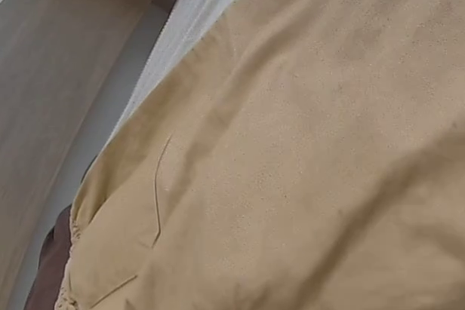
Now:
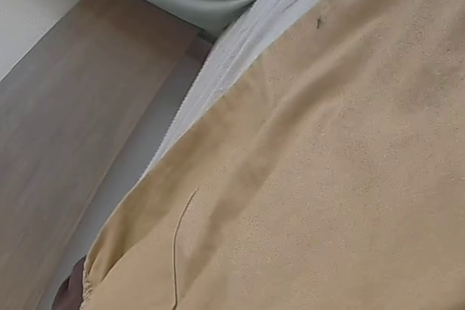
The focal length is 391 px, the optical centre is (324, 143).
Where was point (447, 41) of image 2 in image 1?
[376, 6]
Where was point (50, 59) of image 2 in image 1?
[17, 16]
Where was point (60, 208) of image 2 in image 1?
[37, 164]
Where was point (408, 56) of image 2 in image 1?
[347, 18]
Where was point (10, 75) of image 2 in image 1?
out of view
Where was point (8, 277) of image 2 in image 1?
out of view
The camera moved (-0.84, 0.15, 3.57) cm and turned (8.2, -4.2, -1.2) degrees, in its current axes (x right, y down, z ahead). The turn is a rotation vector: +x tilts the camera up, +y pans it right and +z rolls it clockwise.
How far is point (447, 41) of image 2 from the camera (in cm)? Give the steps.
Match in image 1: (376, 6)
Lens distortion: too large to triangulate
Estimated depth ≈ 13.9 cm
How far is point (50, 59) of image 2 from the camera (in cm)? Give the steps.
Match in image 1: (17, 16)
Lens distortion: too large to triangulate
Estimated depth ≈ 97.7 cm
